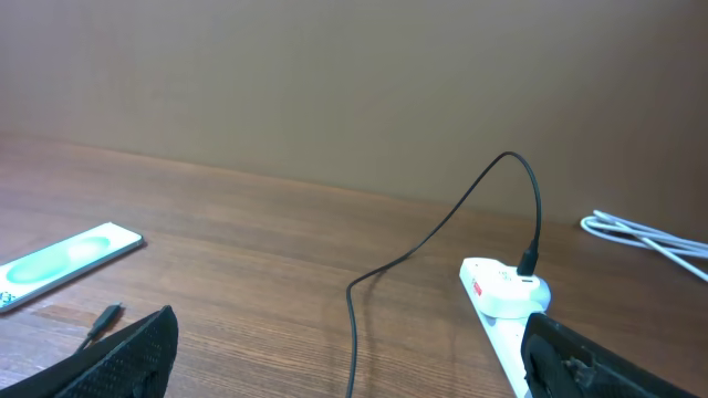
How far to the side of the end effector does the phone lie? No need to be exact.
31 cm left.

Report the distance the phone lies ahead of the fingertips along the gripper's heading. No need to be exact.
21 cm.

